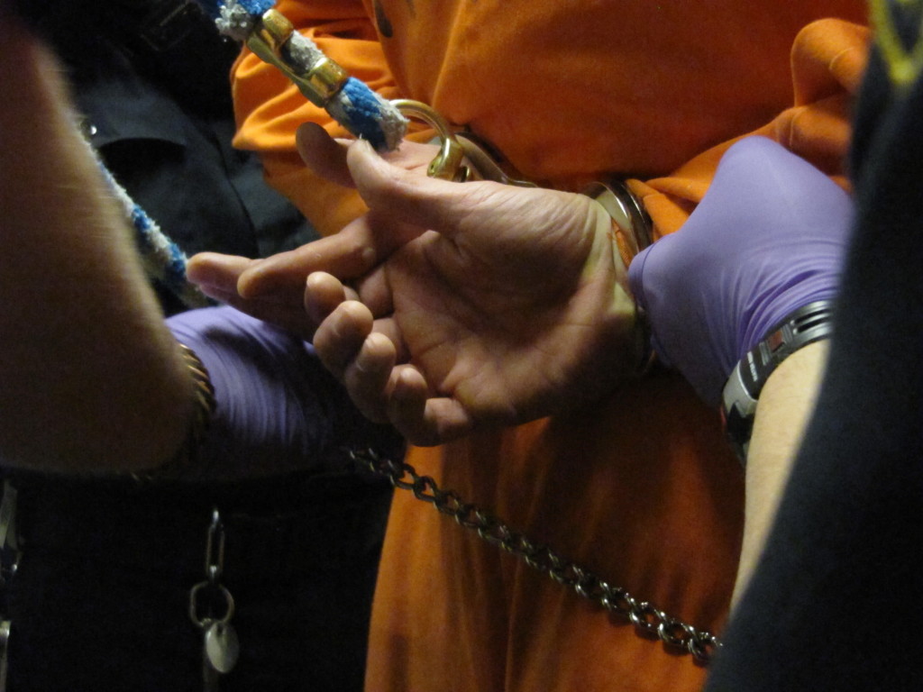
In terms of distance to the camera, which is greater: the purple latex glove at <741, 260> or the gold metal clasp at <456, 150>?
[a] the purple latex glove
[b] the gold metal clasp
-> b
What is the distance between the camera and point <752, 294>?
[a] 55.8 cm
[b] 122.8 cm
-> a
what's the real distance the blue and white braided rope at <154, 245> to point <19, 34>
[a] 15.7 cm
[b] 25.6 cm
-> b
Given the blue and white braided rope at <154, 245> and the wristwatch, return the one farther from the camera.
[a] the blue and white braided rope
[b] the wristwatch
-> a
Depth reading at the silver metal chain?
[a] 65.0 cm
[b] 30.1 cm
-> a
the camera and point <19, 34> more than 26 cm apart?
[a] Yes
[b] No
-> a
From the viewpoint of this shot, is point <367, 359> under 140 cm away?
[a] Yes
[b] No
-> a
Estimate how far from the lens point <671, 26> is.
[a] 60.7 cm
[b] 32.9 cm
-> a
